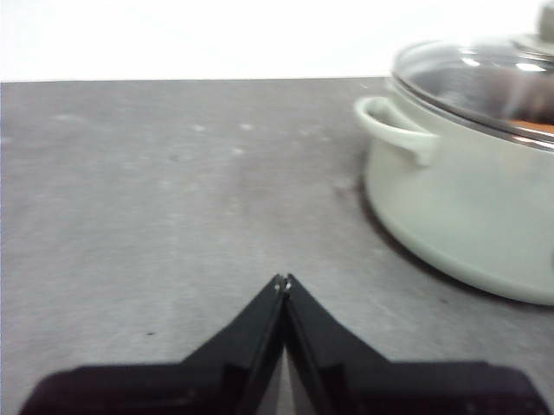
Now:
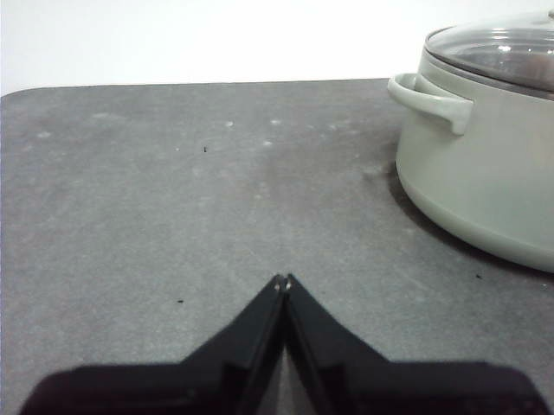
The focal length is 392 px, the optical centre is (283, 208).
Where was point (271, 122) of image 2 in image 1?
[242, 127]
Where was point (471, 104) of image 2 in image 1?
[436, 138]
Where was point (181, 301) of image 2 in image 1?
[151, 334]
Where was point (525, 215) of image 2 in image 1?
[487, 247]
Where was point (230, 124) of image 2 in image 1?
[200, 128]
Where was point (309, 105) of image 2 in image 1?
[281, 108]
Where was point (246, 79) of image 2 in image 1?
[216, 76]
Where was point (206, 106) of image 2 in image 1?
[175, 107]
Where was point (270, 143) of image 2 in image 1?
[241, 152]
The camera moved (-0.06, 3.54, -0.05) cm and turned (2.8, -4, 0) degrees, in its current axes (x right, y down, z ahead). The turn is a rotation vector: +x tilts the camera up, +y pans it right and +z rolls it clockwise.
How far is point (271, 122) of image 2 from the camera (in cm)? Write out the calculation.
Match in image 1: (242, 127)
Lens distortion: small
With the camera's turn undone = (242, 127) rotated by (-2.8, 4, 0) degrees = (270, 147)
Parallax in y = 147 - 122 = 25 px
Pixels from centre = 147 - 208 = -61 px
Depth = (focal length · move down - pixels from centre · move ahead) / parallax = (392 · 3.54 - (-61) · (-0.05)) / 25 = (1387.68 - 3.05) / 25 = 1384.63 / 25 = 55.4 cm
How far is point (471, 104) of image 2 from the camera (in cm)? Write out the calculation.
Match in image 1: (436, 138)
Lens distortion: small
With the camera's turn undone = (436, 138) rotated by (-2.8, 4, 0) degrees = (467, 156)
Parallax in y = 156 - 104 = 52 px
Pixels from centre = 156 - 208 = -52 px
Depth = (focal length · move down - pixels from centre · move ahead) / parallax = (392 · 3.54 - (-52) · (-0.05)) / 52 = (1387.68 - 2.6) / 52 = 1385.08 / 52 = 26.6 cm
